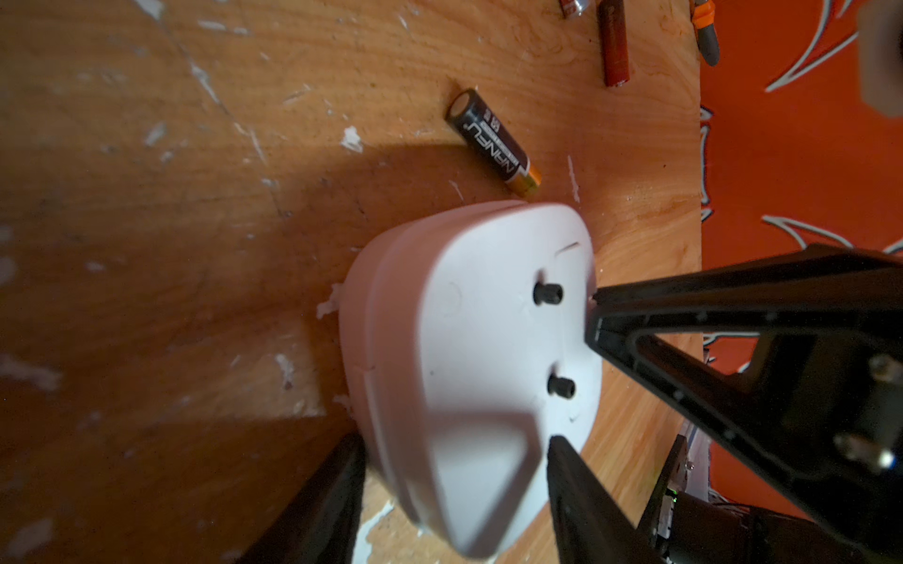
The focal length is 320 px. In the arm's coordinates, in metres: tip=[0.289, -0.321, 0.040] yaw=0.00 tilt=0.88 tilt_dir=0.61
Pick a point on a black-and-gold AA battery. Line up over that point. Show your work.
Black-and-gold AA battery: pixel (471, 118)
Where the gripper would land: (457, 451)
Error right in the image ~ 0.016 m
Error up in the image ~ 0.101 m
Image right, in the arm's axes = (cos(yaw), sin(yaw)) = (cos(0.00), sin(0.00)) = (1.000, 0.000)
Image up, in the arm's axes = (-sin(yaw), cos(yaw)) = (0.000, 1.000)
Move = error right * image right + error up * image up = 0.016 * (1.000, 0.000) + 0.101 * (0.000, 1.000) = (0.016, 0.101) m
Goal = tip + move = (0.289, -0.321) + (0.016, 0.101) = (0.305, -0.220) m
Distance to move = sqrt(0.016**2 + 0.101**2) = 0.102 m
Already lined up (within 0.02 m)? 0.102 >= 0.02, so no
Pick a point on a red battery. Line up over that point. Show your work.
Red battery: pixel (613, 28)
Where the gripper would land: (457, 451)
Error right in the image ~ 0.147 m
Error up in the image ~ 0.196 m
Image right, in the arm's axes = (cos(yaw), sin(yaw)) = (cos(0.00), sin(0.00)) = (1.000, 0.000)
Image up, in the arm's axes = (-sin(yaw), cos(yaw)) = (0.000, 1.000)
Move = error right * image right + error up * image up = 0.147 * (1.000, 0.000) + 0.196 * (0.000, 1.000) = (0.147, 0.196) m
Goal = tip + move = (0.289, -0.321) + (0.147, 0.196) = (0.436, -0.125) m
Distance to move = sqrt(0.147**2 + 0.196**2) = 0.245 m
Already lined up (within 0.02 m)? 0.245 >= 0.02, so no
